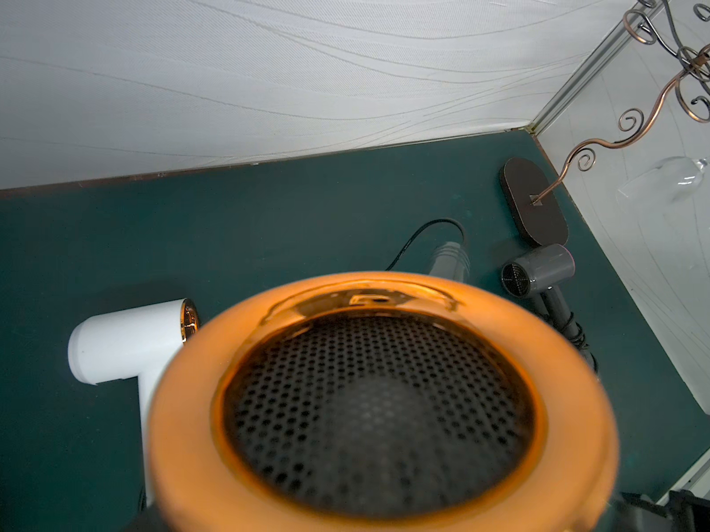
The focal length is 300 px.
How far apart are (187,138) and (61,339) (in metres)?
0.29

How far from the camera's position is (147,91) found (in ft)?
1.20

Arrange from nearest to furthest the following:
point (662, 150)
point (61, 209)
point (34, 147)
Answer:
point (34, 147), point (61, 209), point (662, 150)

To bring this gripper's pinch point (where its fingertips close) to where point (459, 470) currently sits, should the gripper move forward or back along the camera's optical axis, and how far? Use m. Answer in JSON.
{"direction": "back", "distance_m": 0.029}

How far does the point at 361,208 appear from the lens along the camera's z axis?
0.55 metres

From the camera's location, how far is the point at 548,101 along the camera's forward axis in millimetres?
701

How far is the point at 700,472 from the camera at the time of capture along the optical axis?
498 millimetres

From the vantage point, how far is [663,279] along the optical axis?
1.954 ft

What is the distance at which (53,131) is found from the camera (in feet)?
1.22

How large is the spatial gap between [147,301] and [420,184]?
0.49 meters

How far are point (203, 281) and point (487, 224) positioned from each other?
0.53 meters

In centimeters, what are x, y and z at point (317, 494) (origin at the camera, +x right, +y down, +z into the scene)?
(-0.8, 4.5, 6.6)

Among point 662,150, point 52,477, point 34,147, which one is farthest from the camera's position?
point 662,150

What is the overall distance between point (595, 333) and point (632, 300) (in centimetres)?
14.5

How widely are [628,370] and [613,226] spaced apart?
0.31 m

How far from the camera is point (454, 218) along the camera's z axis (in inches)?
23.08

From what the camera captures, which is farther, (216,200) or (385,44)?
(216,200)

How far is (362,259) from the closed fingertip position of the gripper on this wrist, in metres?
0.42

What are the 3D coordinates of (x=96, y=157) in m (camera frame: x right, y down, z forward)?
(-0.347, -0.138, 0.424)

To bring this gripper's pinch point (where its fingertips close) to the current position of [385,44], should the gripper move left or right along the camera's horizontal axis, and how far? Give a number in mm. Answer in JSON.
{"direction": "right", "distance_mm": 39}

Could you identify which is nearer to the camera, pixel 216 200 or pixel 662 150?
pixel 216 200

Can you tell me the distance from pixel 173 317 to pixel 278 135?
0.31m

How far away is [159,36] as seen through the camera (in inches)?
12.62

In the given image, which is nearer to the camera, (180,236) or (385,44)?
(385,44)

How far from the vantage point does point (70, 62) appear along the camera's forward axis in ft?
1.03

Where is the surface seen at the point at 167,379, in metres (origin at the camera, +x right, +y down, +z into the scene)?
(-0.054, 0.030, 0.091)

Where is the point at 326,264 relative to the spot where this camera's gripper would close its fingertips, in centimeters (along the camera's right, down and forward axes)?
(-5.3, -5.1, 40.3)
